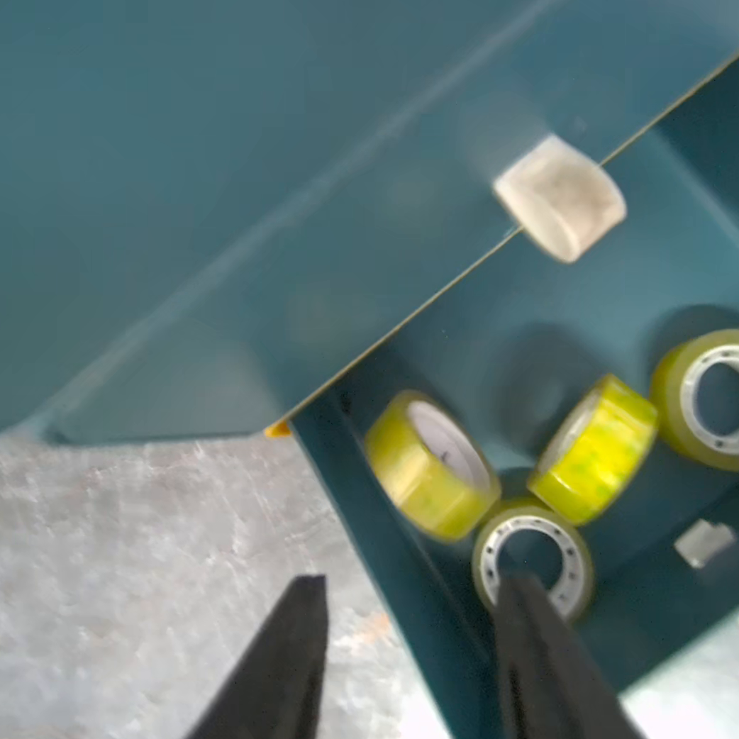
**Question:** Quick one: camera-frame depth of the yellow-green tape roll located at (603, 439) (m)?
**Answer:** I'd say 0.151m.

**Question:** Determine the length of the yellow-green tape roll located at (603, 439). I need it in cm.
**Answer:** Roughly 4.6cm at its longest.

